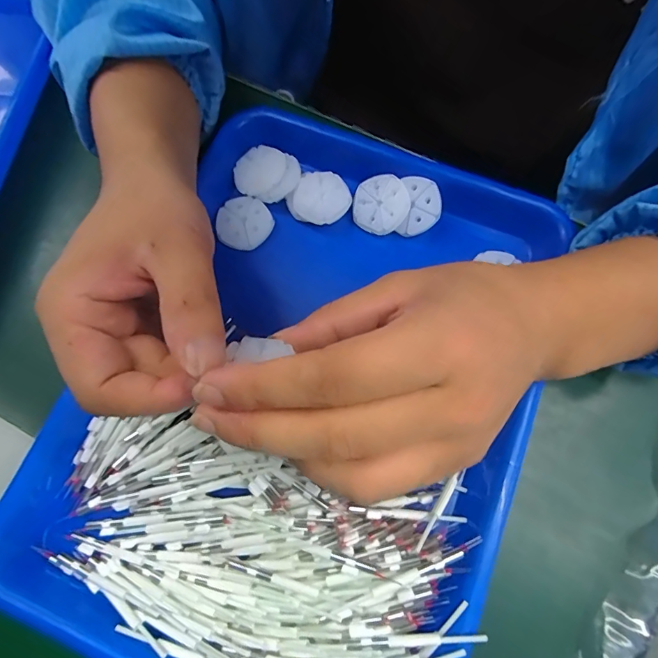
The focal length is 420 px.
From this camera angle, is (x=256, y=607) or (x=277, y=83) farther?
(x=277, y=83)

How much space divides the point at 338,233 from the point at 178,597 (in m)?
0.240

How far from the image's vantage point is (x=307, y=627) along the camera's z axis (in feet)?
0.676

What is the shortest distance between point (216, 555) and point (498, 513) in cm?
14.9

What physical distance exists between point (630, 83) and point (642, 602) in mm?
263

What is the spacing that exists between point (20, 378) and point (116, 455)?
10.5 cm

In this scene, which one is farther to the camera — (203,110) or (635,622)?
(203,110)

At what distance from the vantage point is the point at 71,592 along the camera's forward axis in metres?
0.227

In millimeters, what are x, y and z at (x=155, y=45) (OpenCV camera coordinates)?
(-99, -161, 239)

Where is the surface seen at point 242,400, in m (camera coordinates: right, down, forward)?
(-0.031, 0.025, 0.149)

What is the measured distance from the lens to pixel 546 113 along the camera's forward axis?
0.291 metres

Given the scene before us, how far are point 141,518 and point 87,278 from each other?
0.140 metres

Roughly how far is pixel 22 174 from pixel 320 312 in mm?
284

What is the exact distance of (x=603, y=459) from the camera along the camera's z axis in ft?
0.839

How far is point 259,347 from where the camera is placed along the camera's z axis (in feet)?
0.607

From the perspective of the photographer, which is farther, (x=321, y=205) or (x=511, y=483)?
(x=321, y=205)

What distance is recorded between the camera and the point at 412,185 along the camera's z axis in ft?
0.924

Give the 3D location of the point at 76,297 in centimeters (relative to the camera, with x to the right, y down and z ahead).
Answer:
(-10.3, -1.3, 17.1)

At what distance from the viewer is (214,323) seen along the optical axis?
165 mm

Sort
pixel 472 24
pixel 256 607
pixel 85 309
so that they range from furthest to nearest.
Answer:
pixel 472 24 → pixel 256 607 → pixel 85 309

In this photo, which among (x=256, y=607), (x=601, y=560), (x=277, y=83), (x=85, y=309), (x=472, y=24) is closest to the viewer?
(x=85, y=309)

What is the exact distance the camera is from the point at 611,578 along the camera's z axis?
22.9 centimetres

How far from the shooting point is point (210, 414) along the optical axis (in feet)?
0.527
